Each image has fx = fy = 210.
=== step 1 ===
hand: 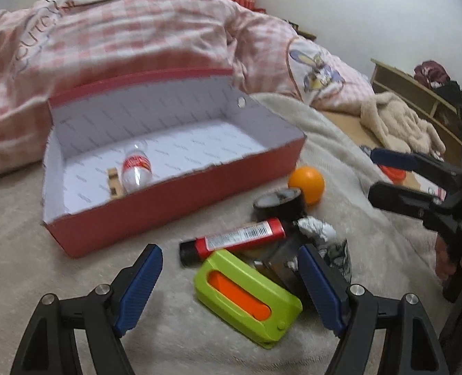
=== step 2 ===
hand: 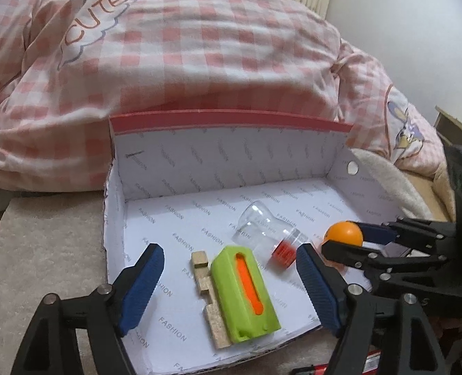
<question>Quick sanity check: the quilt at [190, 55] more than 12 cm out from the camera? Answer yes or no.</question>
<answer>Yes.</answer>
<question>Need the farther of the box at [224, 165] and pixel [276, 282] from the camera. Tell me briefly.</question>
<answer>Looks like the box at [224, 165].</answer>
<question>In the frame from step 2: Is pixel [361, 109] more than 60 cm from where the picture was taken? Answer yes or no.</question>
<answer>No.</answer>
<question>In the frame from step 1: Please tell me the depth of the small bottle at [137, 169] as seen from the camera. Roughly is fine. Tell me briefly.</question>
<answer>Somewhere near 18 cm.</answer>
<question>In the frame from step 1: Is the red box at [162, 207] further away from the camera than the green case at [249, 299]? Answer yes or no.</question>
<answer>Yes.</answer>
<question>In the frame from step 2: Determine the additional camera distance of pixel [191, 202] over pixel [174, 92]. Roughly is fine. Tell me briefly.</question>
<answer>About 5 cm.</answer>
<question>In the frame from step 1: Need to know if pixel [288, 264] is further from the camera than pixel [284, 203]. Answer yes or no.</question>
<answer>No.</answer>
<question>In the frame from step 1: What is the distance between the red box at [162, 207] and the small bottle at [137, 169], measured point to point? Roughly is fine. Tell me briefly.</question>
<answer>5 cm</answer>
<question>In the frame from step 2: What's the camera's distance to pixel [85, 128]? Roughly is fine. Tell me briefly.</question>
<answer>About 15 cm.</answer>
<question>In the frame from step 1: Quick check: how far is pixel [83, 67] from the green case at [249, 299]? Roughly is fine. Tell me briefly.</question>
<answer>Approximately 30 cm.</answer>
